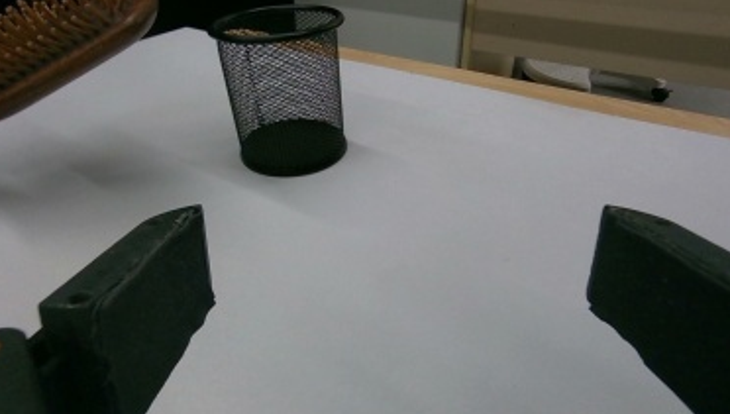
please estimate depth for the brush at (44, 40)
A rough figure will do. 0.25 metres
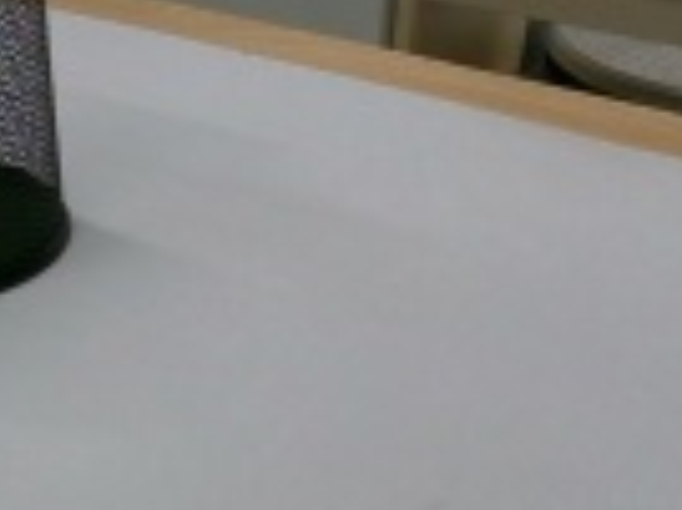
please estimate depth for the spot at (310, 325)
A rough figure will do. 0.31 metres
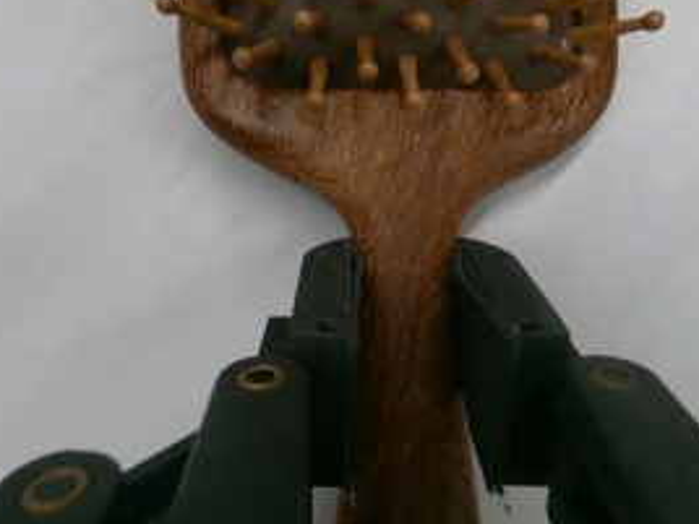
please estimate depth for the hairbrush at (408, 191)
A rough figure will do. 0.09 metres
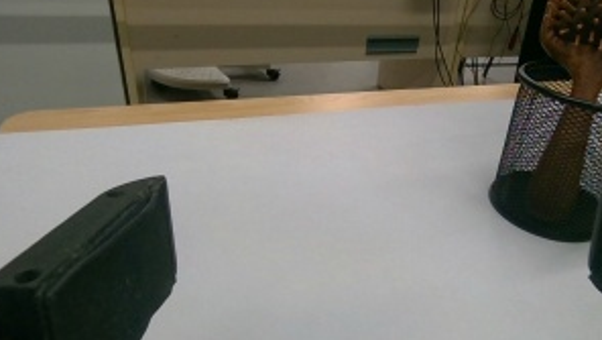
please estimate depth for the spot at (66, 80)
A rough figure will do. 1.30 metres
